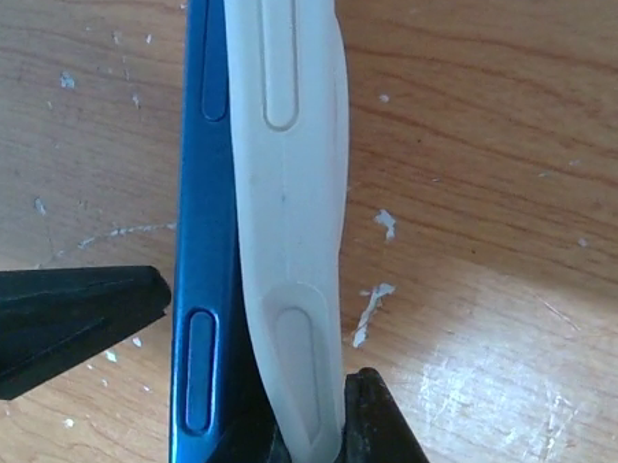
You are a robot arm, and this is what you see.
[request] Distance, the spot at (514,159) to the spot at (570,291) in metres? Round it. Number only.
[reply] 0.03
[request] What depth would a depth sensor at the camera report for the spot at (433,113) in metres? Round it. Number only.
[reply] 0.12
[request] Does the spot at (236,3) appear closer to the camera than the spot at (462,252) in this picture? Yes or no?
[reply] yes
